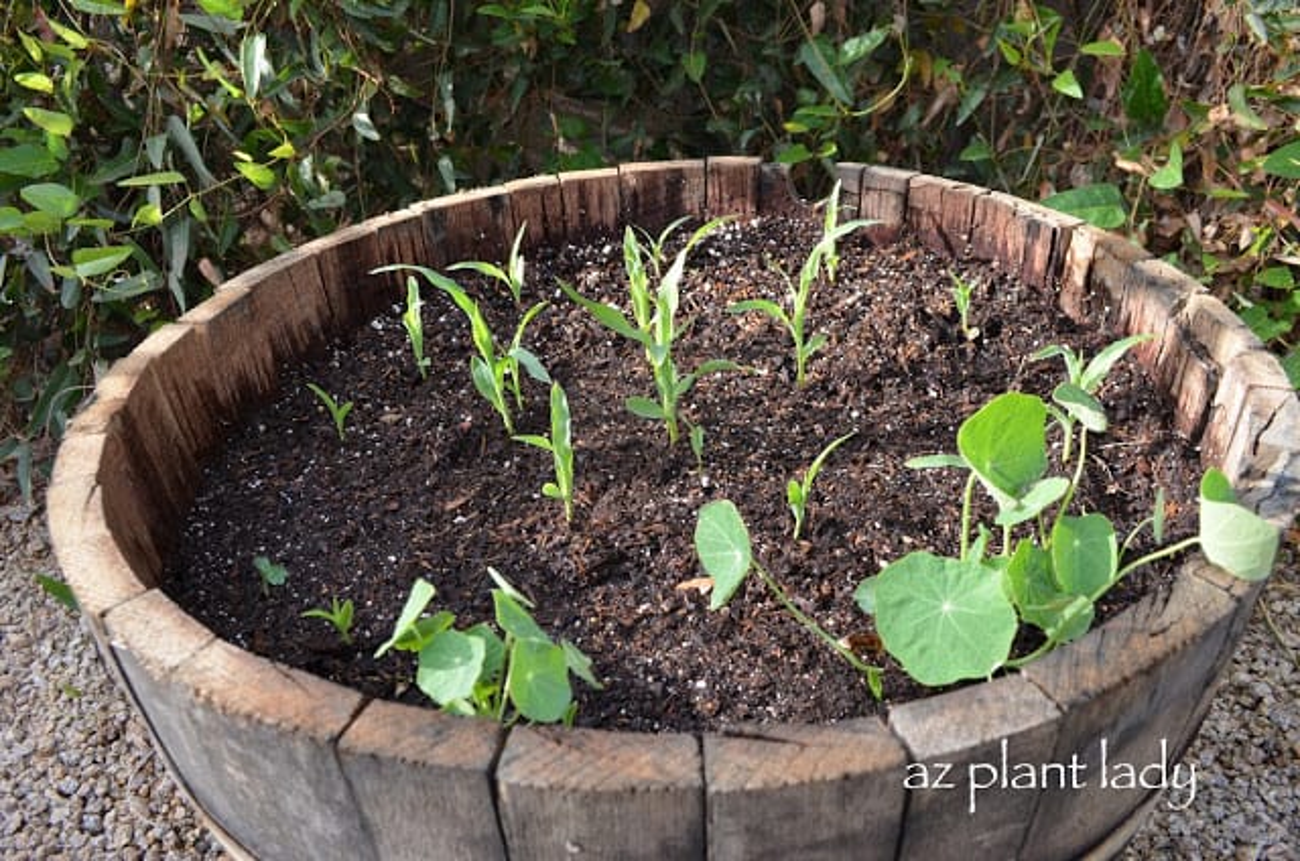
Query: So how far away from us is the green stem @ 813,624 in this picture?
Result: 86.2 centimeters.
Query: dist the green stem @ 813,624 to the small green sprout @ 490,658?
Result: Approximately 17.2 centimeters.
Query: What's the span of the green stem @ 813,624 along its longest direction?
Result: Around 8.0 centimeters long.
